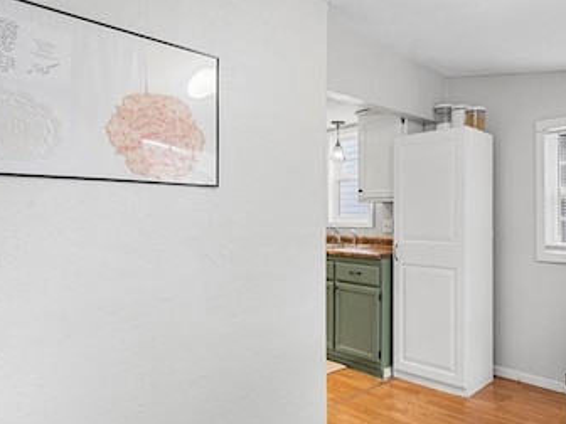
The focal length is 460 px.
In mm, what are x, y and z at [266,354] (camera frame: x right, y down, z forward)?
(-53, 642, 2113)

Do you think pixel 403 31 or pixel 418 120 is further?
pixel 418 120

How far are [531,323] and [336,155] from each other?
240 centimetres

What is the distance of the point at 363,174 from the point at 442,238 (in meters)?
0.94

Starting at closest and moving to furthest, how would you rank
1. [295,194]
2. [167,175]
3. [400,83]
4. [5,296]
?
[5,296] → [167,175] → [295,194] → [400,83]

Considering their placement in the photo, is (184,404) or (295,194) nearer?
(184,404)

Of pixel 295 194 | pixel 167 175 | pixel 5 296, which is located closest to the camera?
pixel 5 296

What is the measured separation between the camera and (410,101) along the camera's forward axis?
3117 mm

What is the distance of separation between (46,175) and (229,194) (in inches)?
25.6

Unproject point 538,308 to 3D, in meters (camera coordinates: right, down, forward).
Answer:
(1.80, 0.69, 2.93)

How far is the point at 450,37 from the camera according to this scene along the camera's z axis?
2542 millimetres

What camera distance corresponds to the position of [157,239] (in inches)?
71.2

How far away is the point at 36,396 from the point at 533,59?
2984mm

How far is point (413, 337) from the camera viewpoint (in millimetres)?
3134

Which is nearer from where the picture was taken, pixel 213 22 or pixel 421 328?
pixel 213 22

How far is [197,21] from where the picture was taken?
1909 mm

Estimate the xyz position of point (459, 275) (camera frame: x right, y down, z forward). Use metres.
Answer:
(1.17, 0.42, 2.86)

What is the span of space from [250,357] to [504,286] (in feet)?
6.76

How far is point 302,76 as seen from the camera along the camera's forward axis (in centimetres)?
226

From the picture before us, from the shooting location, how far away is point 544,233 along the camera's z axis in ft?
9.53

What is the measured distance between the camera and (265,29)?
211 cm

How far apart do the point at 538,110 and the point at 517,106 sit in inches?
5.9

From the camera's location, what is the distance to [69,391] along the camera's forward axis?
63.8 inches
